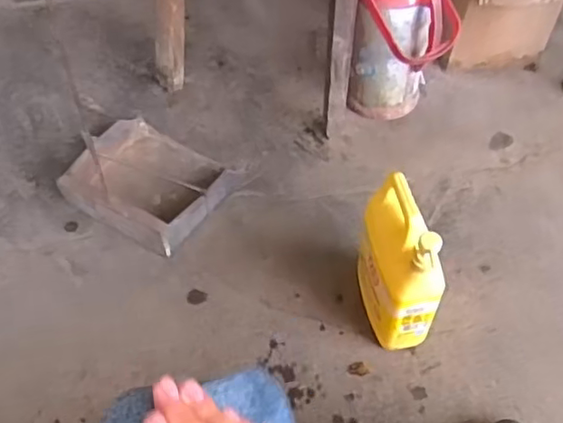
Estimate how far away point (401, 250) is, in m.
0.867
